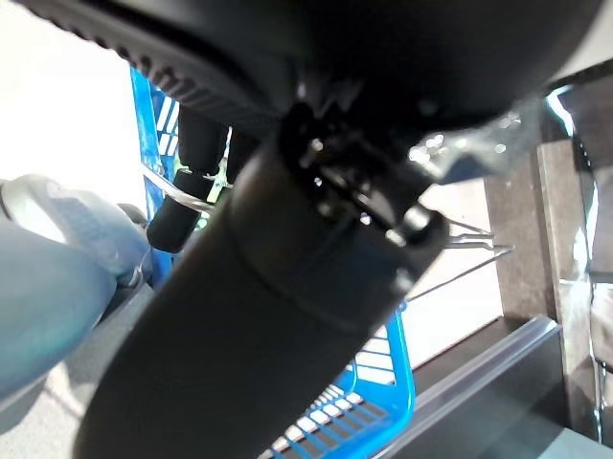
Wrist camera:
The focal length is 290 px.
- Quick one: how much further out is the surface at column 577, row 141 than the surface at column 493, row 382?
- ~13.1 cm
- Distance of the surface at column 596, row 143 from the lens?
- ~71.4 cm
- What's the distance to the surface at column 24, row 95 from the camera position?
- ~39.4 cm
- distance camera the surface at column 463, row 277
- ~76.6 cm
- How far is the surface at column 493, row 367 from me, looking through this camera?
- ~61.8 cm
